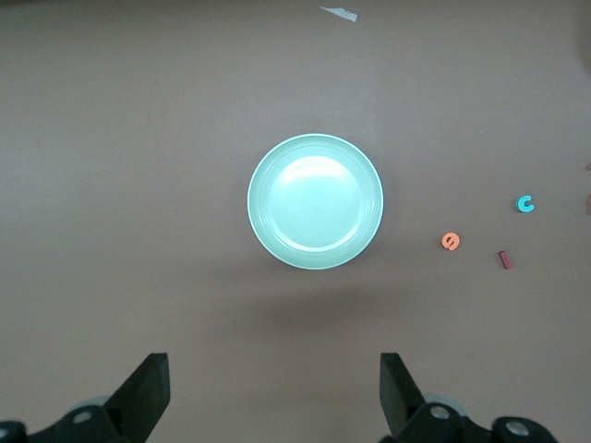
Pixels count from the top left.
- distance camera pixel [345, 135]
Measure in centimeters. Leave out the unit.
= 53.2
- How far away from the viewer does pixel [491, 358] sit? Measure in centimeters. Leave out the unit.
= 56.0
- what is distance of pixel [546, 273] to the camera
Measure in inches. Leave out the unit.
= 21.4
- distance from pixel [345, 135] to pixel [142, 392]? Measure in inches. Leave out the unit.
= 18.4
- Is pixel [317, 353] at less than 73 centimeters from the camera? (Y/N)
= Y
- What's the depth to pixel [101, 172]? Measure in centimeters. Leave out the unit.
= 55.2
